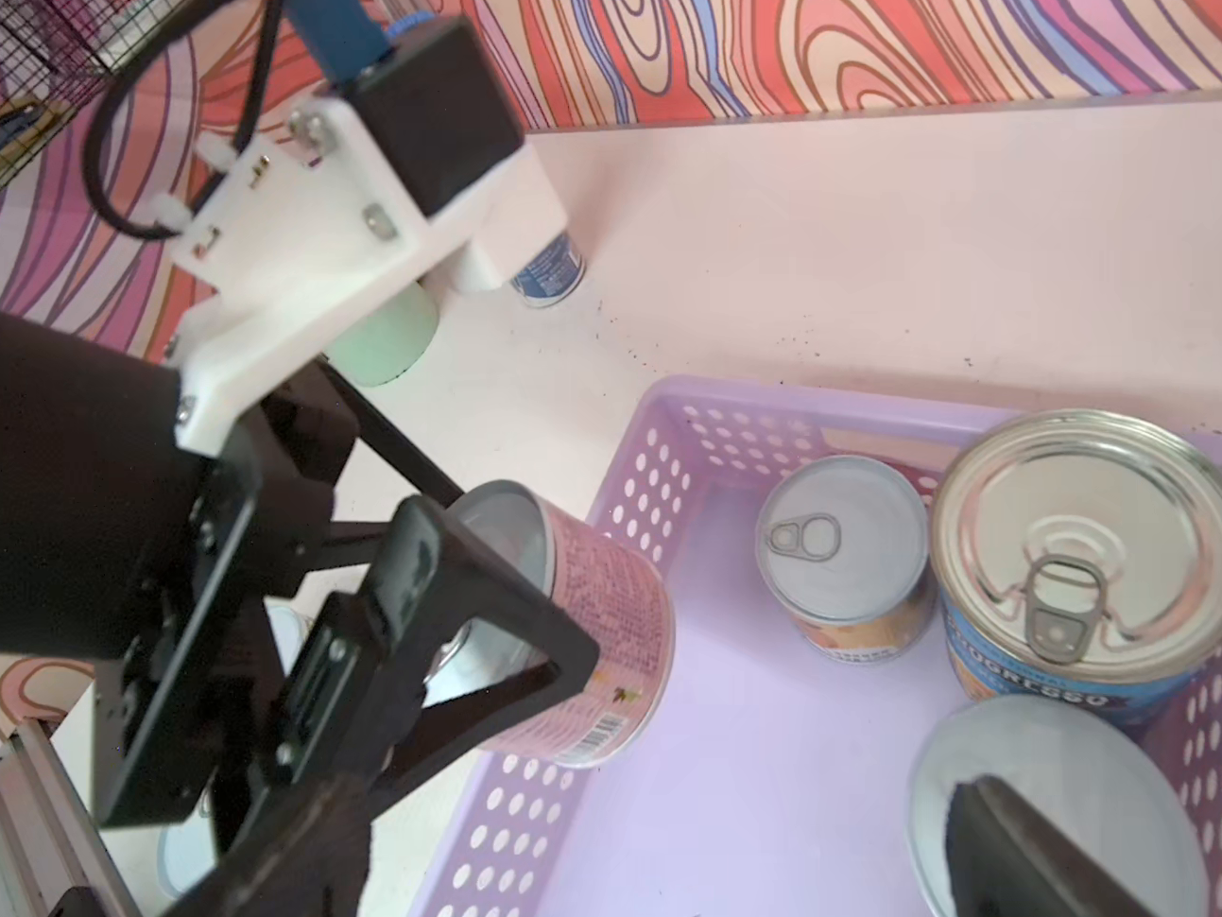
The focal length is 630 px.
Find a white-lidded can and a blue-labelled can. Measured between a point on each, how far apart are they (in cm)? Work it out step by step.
White-lidded can: at (840, 527), depth: about 28.8 cm
Blue-labelled can: at (1092, 531), depth: about 20.1 cm
Difference in the image plane: about 5.7 cm
Depth difference = 28.8 - 20.1 = 8.7 cm
Straight-line distance = sqrt(difference in the image plane^2 + depth difference^2) = sqrt(5.7^2 + 8.7^2) = 10.4 cm
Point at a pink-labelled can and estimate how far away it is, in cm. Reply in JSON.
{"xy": [588, 570], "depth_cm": 20.6}
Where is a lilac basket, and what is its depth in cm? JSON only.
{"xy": [689, 882], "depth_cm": 29.6}
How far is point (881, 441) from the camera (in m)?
0.307
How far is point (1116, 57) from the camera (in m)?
0.431
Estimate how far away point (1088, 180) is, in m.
0.407
